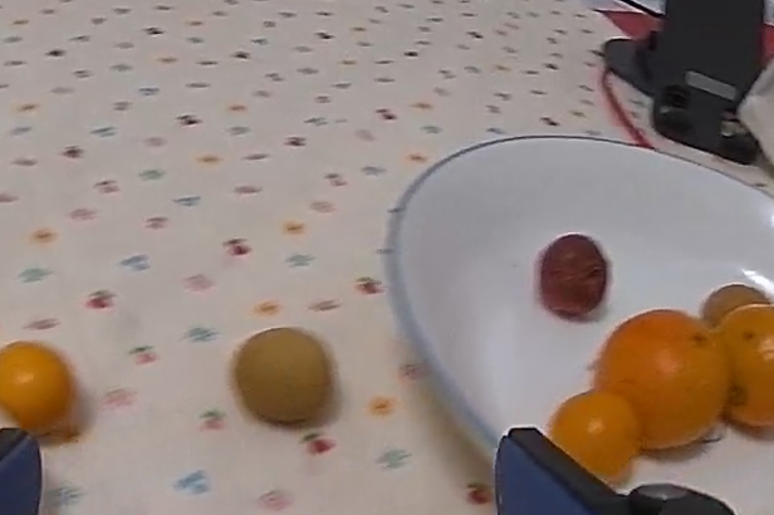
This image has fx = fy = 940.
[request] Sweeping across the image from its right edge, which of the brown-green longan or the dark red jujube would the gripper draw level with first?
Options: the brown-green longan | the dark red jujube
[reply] the dark red jujube
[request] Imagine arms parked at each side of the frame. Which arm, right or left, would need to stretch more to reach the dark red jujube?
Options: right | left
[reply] left
